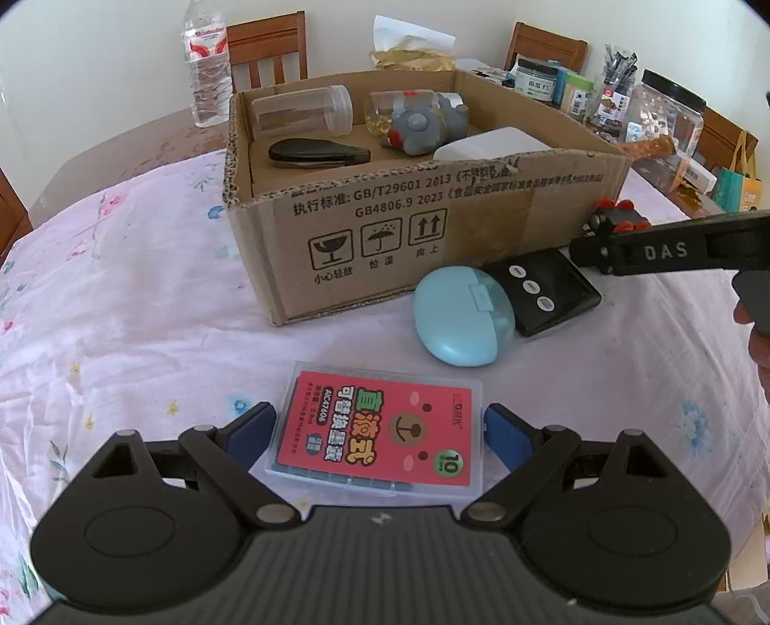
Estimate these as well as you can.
Operator: At what distance from the camera does the cardboard box @ (316,248) appear?
Robot: Approximately 15.3 cm.
Operator: Could you tell me the width of the light blue oval case?
Robot: Approximately 5.0 cm.
Operator: Any idea how far the light blue oval case @ (463,313) is from the cardboard box @ (316,248)?
Robot: Approximately 7.4 cm.
Operator: Tell me which of the light blue oval case and the red card pack is more distant from the lens.
Robot: The light blue oval case.
